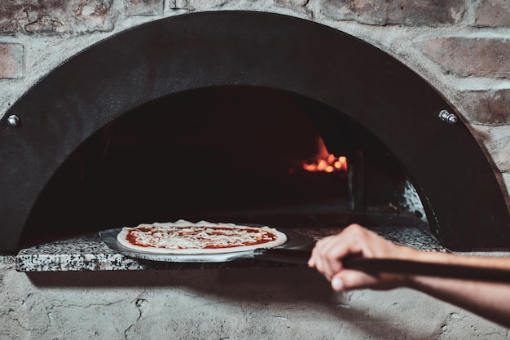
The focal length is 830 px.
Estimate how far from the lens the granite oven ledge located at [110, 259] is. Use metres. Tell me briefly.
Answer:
Approximately 1.42 m.
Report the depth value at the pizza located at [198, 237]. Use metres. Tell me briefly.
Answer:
Looks like 1.50 m.
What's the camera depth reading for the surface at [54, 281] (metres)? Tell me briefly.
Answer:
Estimated at 1.48 m.
